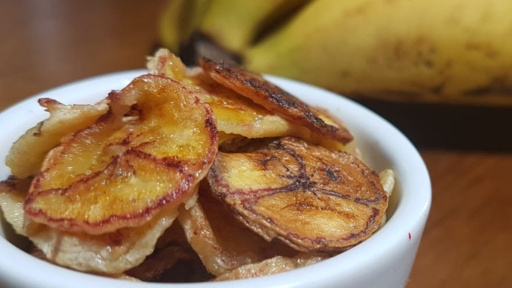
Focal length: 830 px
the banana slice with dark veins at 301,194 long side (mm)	30
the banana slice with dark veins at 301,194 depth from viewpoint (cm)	14
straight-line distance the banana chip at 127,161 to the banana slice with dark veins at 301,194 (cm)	3
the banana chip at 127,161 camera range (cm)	13
